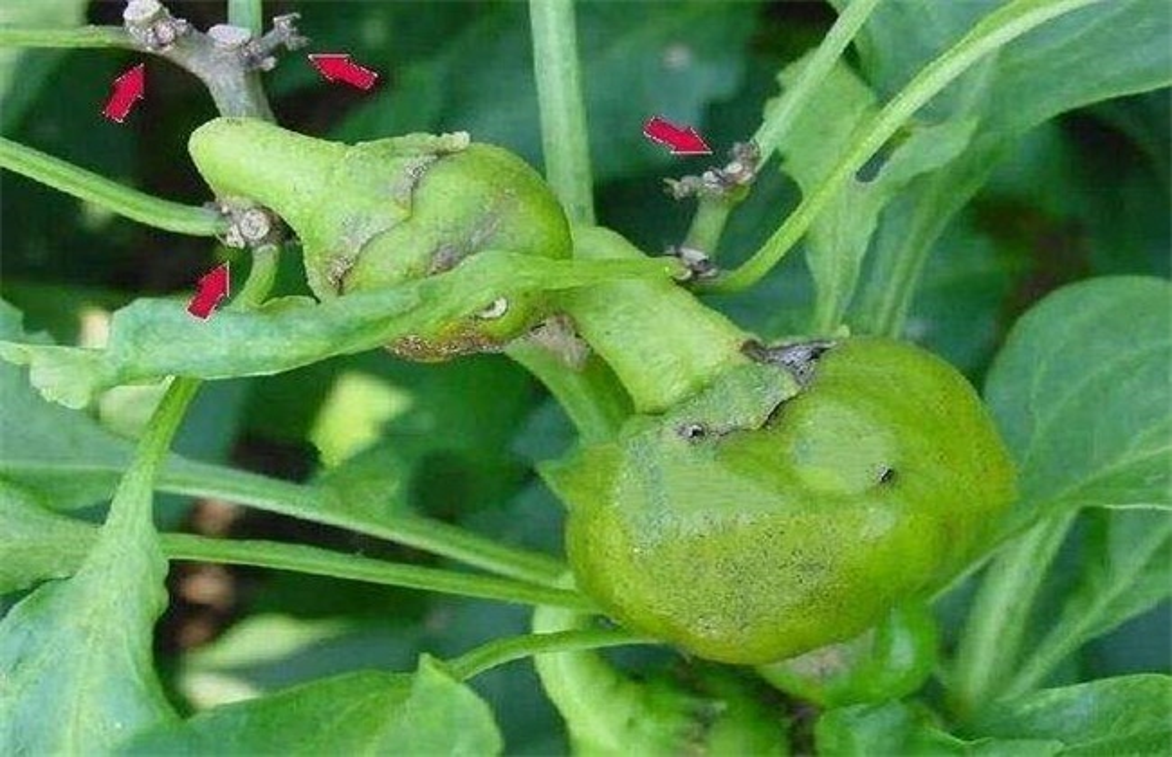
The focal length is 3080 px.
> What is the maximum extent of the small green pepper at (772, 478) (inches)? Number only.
1.8
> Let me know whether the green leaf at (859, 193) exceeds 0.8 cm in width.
yes
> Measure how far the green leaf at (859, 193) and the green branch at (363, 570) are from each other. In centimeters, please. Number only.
7.0
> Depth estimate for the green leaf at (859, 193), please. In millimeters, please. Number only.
341
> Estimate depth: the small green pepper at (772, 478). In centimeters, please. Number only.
29.5
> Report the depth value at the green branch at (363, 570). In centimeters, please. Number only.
32.3
